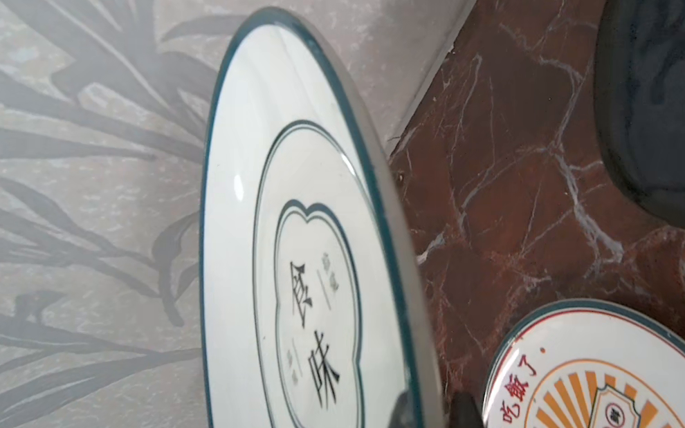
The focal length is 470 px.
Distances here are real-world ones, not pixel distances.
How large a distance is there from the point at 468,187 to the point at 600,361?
0.155 meters

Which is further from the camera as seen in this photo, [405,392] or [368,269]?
[368,269]

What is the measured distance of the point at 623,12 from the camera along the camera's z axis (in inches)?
9.16

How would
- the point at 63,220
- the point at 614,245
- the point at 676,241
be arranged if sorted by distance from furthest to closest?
the point at 63,220
the point at 614,245
the point at 676,241

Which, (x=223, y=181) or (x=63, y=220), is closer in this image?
(x=223, y=181)

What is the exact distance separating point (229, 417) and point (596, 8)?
11.58 inches

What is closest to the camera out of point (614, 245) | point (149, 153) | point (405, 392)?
point (405, 392)

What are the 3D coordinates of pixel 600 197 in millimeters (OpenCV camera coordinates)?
(157, -8, 263)

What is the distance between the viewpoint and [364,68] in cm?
44.0

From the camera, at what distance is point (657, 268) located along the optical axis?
0.232 meters

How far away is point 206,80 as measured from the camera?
1.365 feet

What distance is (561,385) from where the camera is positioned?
28.2 centimetres

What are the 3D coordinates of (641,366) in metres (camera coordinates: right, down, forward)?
(0.158, 0.075, 0.233)

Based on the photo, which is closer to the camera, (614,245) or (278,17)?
(278,17)

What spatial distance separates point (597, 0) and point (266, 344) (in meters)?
0.268

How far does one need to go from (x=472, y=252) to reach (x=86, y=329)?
1.477 ft

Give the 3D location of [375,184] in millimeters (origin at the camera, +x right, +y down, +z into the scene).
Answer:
(6, -5, 84)

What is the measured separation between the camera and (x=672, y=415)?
0.222 m

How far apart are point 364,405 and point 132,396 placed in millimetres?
658

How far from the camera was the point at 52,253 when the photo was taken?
508 mm

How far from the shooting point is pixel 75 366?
0.635 metres

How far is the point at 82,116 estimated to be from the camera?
415mm

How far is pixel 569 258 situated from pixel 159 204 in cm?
38.5
